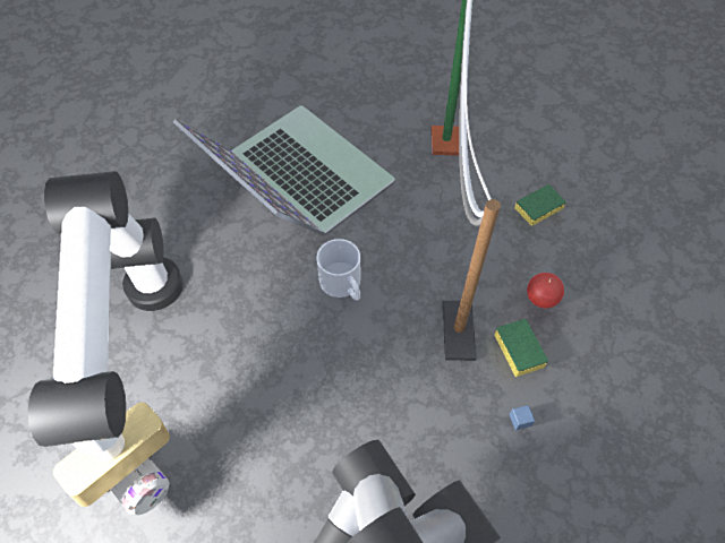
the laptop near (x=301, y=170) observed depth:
1.41 meters
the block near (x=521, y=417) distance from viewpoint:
1.10 meters
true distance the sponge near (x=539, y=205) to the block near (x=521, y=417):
0.47 meters
